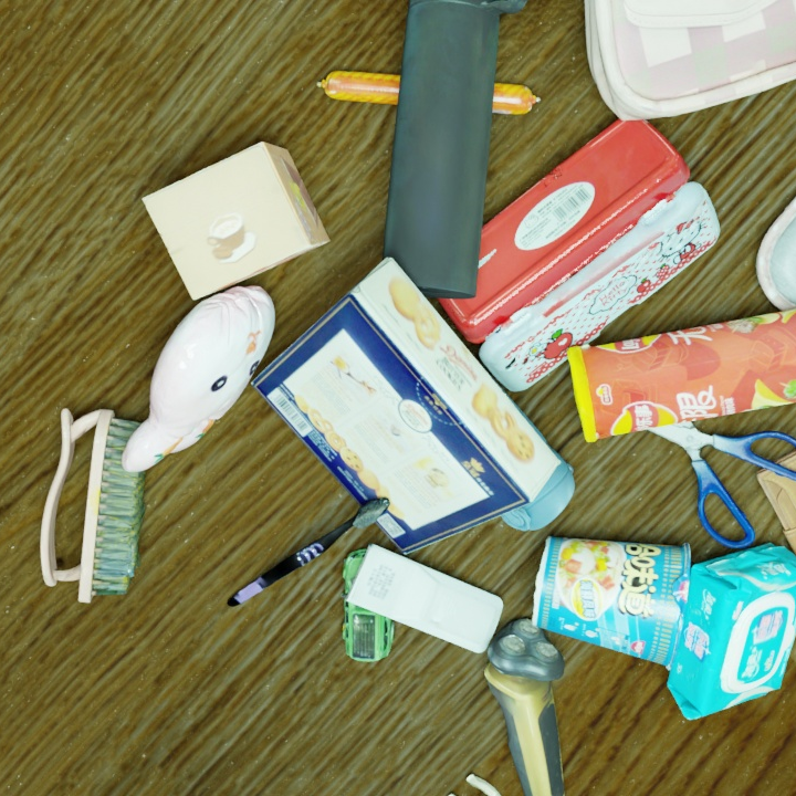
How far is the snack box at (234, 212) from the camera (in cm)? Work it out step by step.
Opposite edges: (166, 248), (304, 183)
Actual size ≈ 11.0 cm
Size in the image = √((304 − 166)² + (248 − 183)²) = 153 px
Focal length ≈ 1010 px
Distance = focal length × actual size ÷ size in the image = 1010 × 11.0 ÷ 153 = 72.6 cm
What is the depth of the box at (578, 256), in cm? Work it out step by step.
Opposite edges: (466, 336), (687, 166)
Actual size ≈ 20.8 cm
Size in the image = √((687 − 466)² + (336 − 166)²) = 279 px
Distance = focal length × actual size ÷ size in the image = 1010 × 20.8 ÷ 279 = 75.3 cm
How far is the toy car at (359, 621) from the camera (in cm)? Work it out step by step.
Opposite edges: (365, 549), (366, 662)
Actual size ≈ 9.0 cm
Size in the image = √((366 − 365)² + (662 − 549)²) = 113 px
Distance = focal length × actual size ÷ size in the image = 1010 × 9.0 ÷ 113 = 80.4 cm
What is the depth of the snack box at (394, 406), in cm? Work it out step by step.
Opposite edges: (339, 301), (542, 527)
Actual size ≈ 21.6 cm
Size in the image = √((542 − 339)² + (527 − 301)²) = 304 px
Distance = focal length × actual size ÷ size in the image = 1010 × 21.6 ÷ 304 = 71.8 cm
